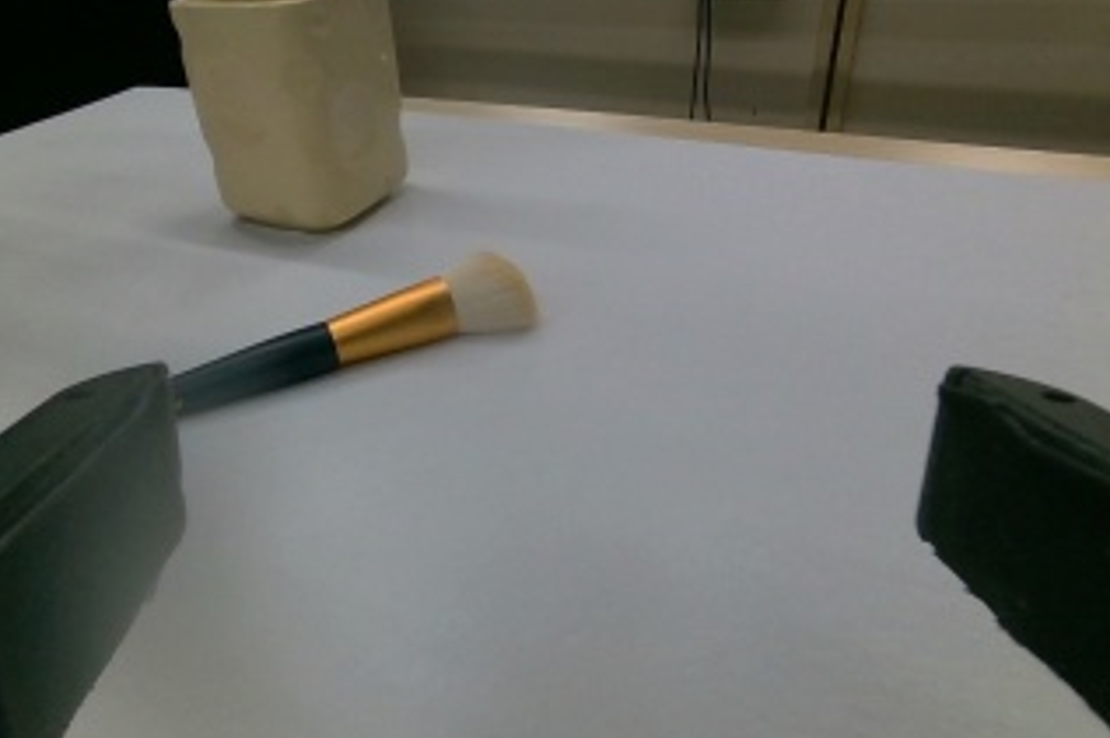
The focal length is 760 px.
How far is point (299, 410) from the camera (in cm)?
25.8
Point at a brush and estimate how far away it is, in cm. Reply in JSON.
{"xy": [477, 299], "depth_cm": 28.0}
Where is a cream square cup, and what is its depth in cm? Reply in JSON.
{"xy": [285, 47], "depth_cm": 32.2}
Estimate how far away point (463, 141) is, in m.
0.476
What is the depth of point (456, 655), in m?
0.176
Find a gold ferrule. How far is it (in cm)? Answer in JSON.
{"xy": [404, 320], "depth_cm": 27.7}
